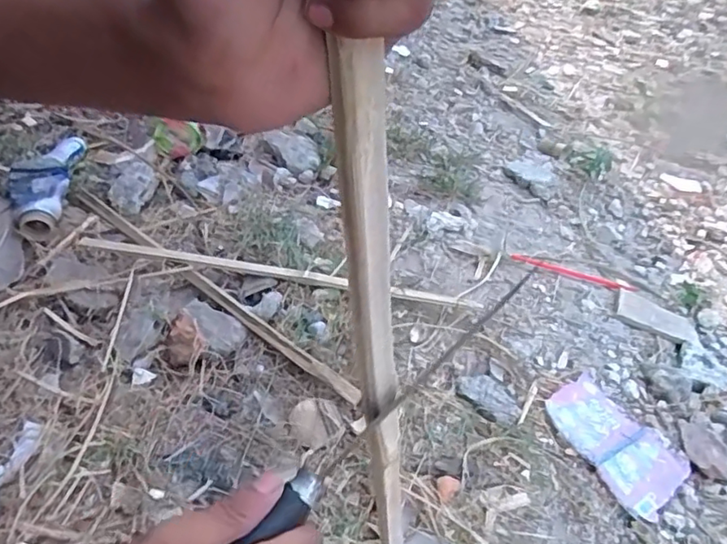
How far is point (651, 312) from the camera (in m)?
0.828
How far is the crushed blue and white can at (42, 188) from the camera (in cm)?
79.6
